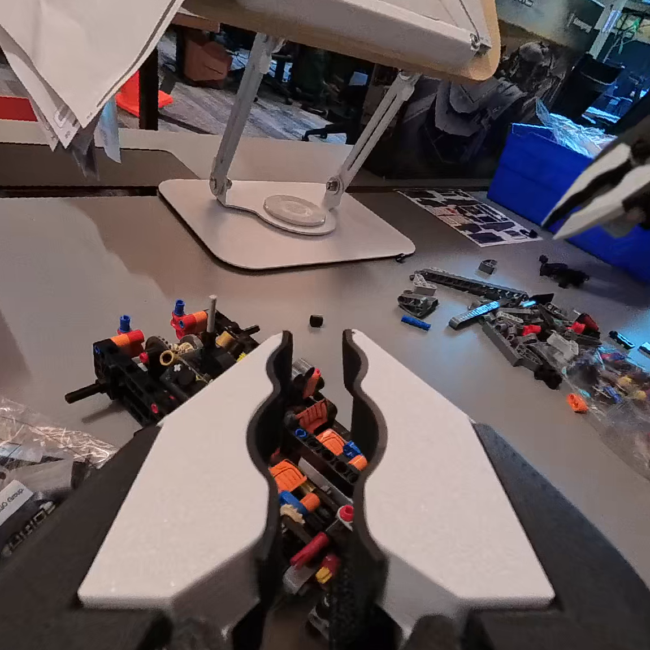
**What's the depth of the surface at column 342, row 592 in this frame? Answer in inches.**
6.2 inches

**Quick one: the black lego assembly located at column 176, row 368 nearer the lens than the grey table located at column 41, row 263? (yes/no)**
yes

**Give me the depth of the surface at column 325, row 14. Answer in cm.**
32.2 centimetres

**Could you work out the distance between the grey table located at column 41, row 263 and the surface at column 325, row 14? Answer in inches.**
9.7 inches

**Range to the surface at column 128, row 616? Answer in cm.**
5.6 centimetres

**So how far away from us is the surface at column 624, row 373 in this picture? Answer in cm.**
36.9 centimetres

